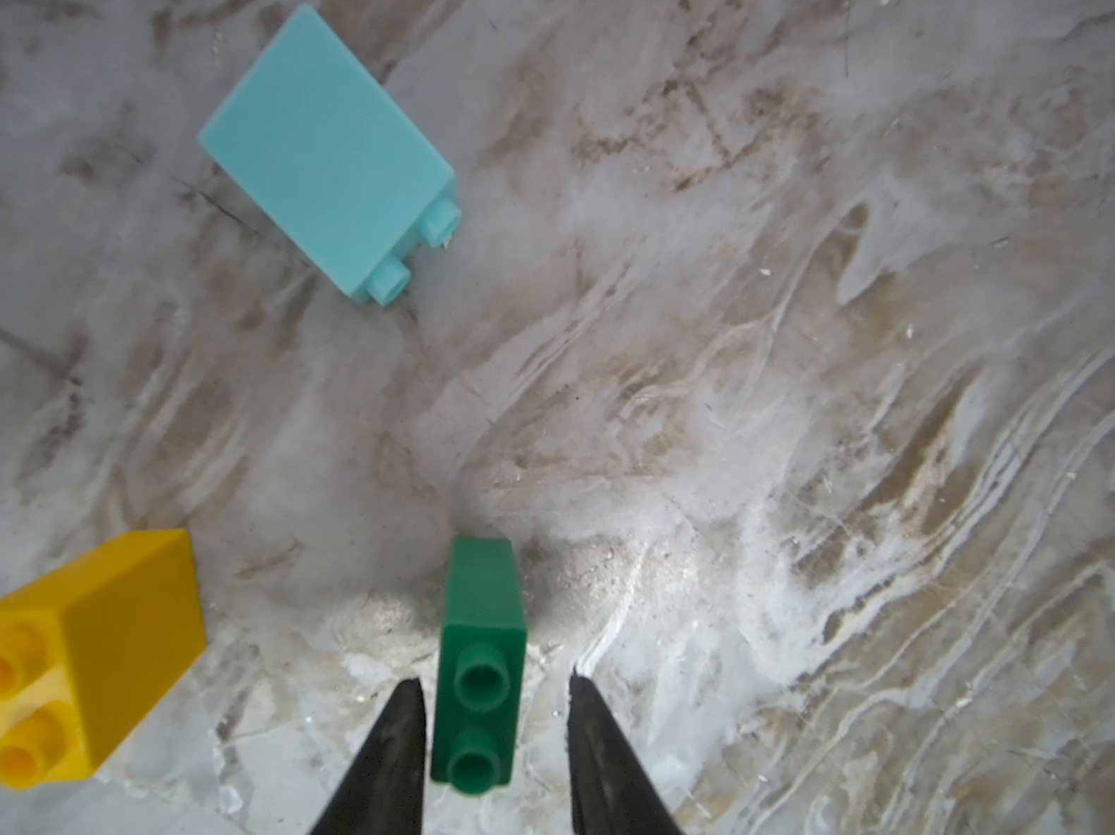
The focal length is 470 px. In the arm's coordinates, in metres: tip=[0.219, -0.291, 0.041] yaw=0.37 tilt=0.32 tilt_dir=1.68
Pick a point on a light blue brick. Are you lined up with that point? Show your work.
Light blue brick: pixel (317, 143)
Going straight down, the gripper lands at: (500, 703)
Gap right in the image ≈ -0.035 m
Gap up in the image ≈ 0.104 m
Image right, in the arm's axes = (cos(yaw), sin(yaw)) = (cos(0.37), sin(0.37)) = (0.932, 0.362)
Image up, in the arm's axes = (-sin(yaw), cos(yaw)) = (-0.362, 0.932)
Move = gap right · image right + gap up · image up = -0.035 · (0.932, 0.362) + 0.104 · (-0.362, 0.932) = (-0.070, 0.084) m
New position = tip + move = (0.219, -0.291) + (-0.070, 0.084) = (0.149, -0.207) m
Distance to move = √((-0.070)² + 0.084²) = 0.109 m
Lined up (within 0.02 m)? 0.109 ≥ 0.02, so no
